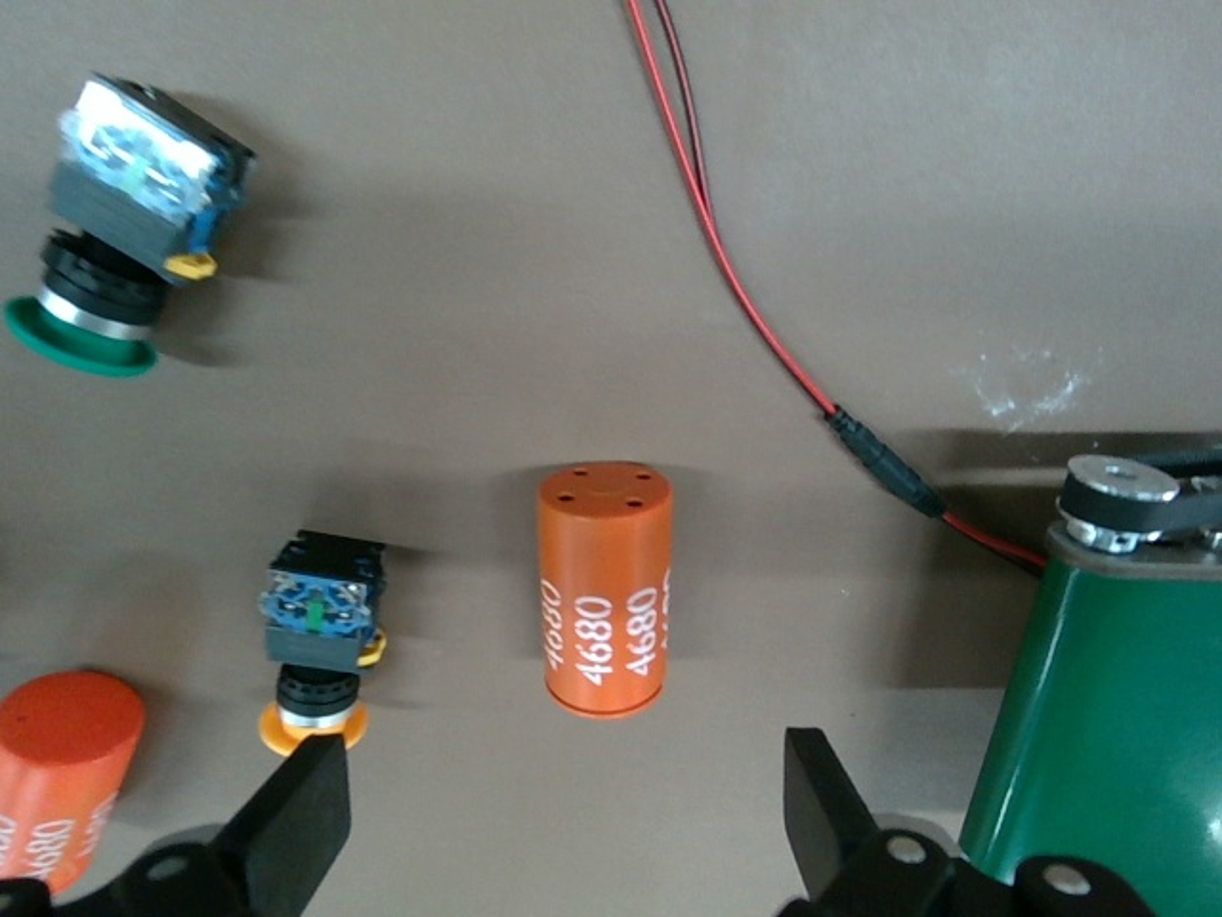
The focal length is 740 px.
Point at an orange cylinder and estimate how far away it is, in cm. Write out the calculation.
Location: (610, 595)
Endpoints: (605, 463), (605, 717)
Size in pixels = 717 - 463 = 254 px
Actual size ≈ 8.8 cm
Depth = focal length * actual size / size in pixels = 740 * 8.8 / 254 = 25.6 cm
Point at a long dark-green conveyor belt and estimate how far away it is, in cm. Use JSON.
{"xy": [1110, 726], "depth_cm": 23.7}
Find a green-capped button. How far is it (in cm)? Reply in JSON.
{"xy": [119, 230], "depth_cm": 20.4}
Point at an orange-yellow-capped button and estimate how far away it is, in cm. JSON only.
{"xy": [321, 631], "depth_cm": 25.7}
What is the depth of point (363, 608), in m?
0.255
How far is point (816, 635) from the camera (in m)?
0.299
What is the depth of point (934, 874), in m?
0.099
